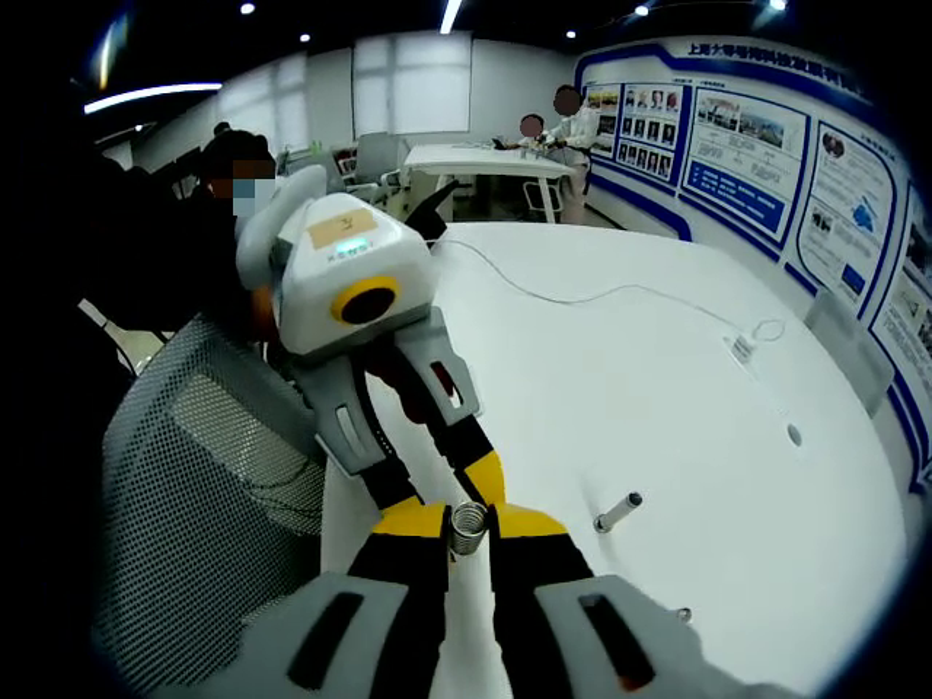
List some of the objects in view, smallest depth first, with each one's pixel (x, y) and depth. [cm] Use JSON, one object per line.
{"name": "metal cylinder", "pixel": [469, 519], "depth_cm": 11.8}
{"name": "metal cylinder", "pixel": [606, 522], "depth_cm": 19.5}
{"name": "white desk", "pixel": [446, 160], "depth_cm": 174.9}
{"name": "gray mesh chair", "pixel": [376, 171], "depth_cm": 223.3}

